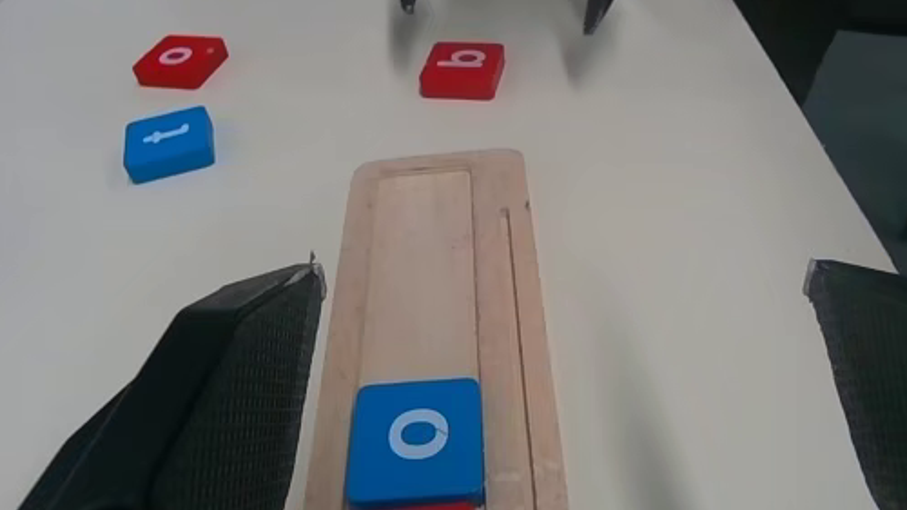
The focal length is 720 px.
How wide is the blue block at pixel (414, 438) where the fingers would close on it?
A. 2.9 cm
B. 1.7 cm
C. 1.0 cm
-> A.
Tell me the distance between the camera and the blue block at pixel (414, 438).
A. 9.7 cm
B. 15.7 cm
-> B.
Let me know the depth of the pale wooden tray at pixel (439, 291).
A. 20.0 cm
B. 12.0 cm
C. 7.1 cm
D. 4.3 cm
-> A.
